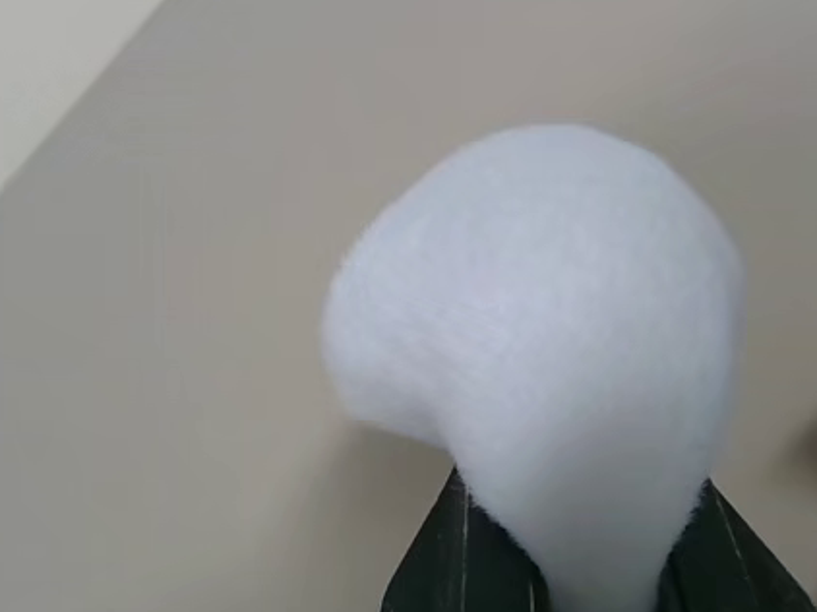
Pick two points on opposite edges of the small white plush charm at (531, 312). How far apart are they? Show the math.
Real span ≈ 4.3 cm
Endpoints: (432, 169), (681, 529)
Span in pixels = √((681 - 432)² + (529 - 169)²) = 438 px
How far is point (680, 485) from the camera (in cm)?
6.6
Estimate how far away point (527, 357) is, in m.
0.065
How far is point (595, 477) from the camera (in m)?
0.064
